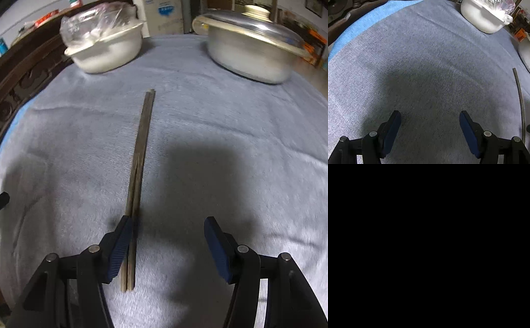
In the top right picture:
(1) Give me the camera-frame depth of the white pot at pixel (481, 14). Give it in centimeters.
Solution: Estimated at 24.3 cm.
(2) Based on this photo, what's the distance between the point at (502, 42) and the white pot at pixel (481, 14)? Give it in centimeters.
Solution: That's roughly 16.4 cm.
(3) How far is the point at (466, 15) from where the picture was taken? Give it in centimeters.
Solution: 28.6 cm or so.
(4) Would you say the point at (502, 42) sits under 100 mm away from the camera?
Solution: No
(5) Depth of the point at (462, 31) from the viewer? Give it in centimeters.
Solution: Somewhere near 25.3 cm.
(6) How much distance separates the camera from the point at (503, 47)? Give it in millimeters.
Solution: Roughly 309 mm.
